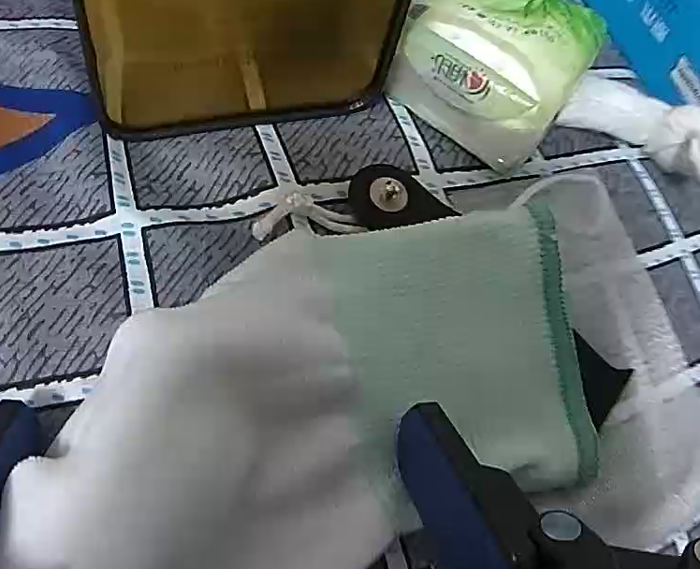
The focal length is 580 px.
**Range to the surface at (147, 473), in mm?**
87 mm

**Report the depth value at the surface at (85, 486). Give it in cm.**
8.1 cm

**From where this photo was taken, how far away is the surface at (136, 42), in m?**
0.117 m

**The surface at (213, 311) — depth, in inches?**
4.3 in

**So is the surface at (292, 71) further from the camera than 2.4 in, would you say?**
yep

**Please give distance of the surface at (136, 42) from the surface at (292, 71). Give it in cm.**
4.3 cm

